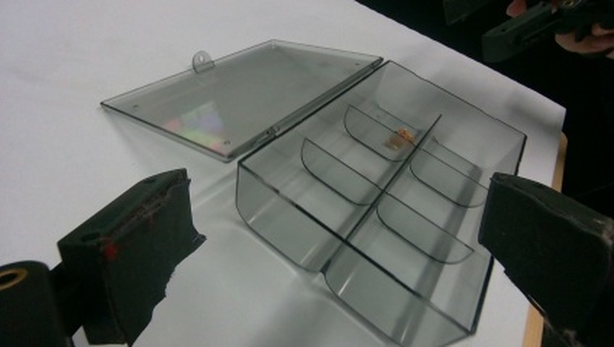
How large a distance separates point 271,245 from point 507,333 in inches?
5.43

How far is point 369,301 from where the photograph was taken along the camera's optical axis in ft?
0.476

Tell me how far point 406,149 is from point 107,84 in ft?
0.773

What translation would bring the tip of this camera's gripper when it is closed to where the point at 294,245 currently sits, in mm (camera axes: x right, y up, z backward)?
(-16, -28, -44)

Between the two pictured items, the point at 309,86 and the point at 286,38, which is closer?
the point at 309,86

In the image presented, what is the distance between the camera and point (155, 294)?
72 mm

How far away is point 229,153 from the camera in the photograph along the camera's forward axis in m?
0.157

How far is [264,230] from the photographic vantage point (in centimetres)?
16.8

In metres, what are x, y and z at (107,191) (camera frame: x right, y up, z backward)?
(-0.111, -0.010, -0.174)

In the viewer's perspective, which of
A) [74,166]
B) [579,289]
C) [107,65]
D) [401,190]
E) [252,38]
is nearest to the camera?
[579,289]

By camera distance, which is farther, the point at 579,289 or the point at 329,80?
the point at 329,80

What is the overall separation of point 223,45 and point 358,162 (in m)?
0.185

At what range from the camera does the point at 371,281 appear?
0.135 meters

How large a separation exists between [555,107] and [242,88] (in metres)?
0.386

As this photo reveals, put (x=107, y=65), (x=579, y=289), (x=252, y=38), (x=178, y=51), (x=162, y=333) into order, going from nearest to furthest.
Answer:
(x=579, y=289)
(x=162, y=333)
(x=107, y=65)
(x=178, y=51)
(x=252, y=38)

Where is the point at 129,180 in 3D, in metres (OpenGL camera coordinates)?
(-0.103, -0.004, -0.182)

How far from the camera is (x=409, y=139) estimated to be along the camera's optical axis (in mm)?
268

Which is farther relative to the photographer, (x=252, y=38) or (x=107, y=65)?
(x=252, y=38)

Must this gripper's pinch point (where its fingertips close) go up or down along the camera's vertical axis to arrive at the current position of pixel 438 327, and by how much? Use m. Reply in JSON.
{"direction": "down", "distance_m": 0.055}

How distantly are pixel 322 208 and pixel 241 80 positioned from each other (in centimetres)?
14.5

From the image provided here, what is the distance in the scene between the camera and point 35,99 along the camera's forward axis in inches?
8.17

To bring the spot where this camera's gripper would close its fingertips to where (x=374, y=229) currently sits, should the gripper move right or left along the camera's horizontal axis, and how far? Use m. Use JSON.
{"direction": "right", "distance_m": 0.032}

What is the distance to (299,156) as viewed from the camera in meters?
0.218

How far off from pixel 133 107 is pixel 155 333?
15.7 cm

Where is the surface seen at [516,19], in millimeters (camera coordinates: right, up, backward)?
(137, 101, -204)

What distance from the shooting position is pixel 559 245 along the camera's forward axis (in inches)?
2.64

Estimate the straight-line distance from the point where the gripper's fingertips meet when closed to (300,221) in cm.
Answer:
3.5
